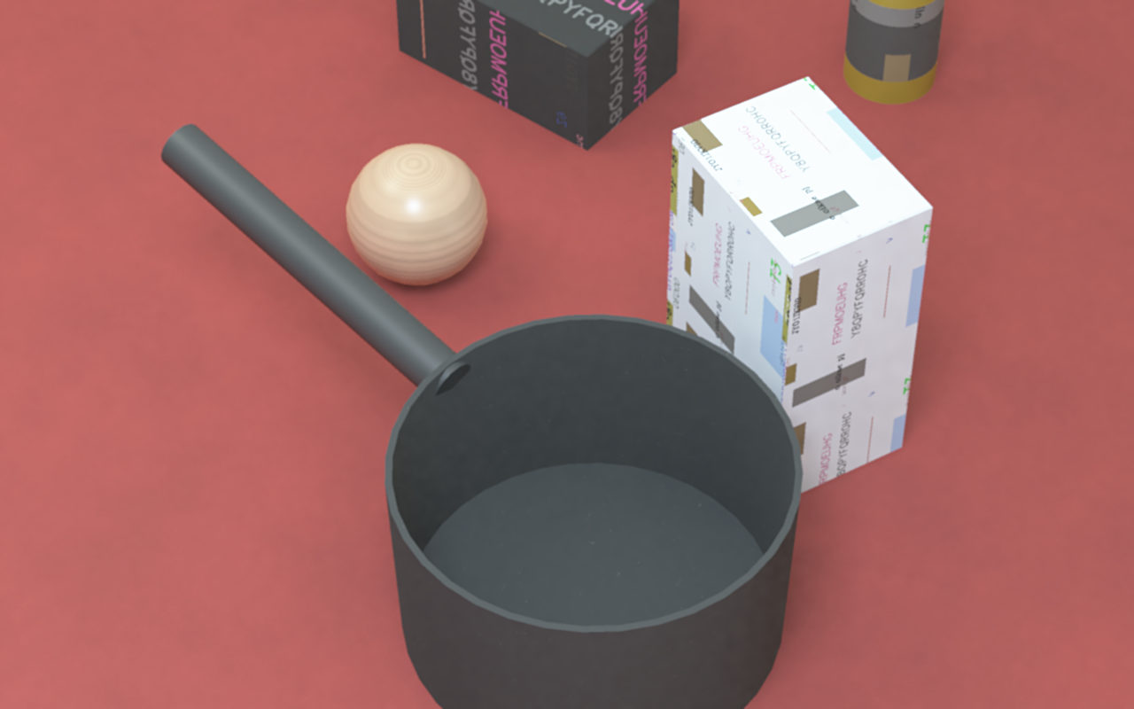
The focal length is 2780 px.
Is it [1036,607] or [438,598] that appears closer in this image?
[438,598]

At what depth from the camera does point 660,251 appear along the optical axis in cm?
134.6

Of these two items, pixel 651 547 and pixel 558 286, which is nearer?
pixel 651 547

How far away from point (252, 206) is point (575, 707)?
10.44 inches

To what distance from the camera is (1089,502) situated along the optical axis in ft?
4.061

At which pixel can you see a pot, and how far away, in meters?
[561, 490], 1.238 meters

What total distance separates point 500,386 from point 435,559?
0.268 feet

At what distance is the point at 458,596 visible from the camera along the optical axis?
1085mm

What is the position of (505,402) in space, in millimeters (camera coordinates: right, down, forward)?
(-27, 21, 1207)

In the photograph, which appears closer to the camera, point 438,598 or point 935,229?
point 438,598

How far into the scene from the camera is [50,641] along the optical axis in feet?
3.895

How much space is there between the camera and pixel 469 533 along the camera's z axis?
1.222m

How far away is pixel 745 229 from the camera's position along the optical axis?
3.784 ft

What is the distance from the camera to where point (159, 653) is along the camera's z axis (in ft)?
3.879

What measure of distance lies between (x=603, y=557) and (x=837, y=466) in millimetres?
116

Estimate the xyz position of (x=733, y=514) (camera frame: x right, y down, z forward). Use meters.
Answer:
(0.073, 0.071, 1.228)

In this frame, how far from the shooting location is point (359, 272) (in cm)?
119.1

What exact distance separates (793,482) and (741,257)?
0.101m
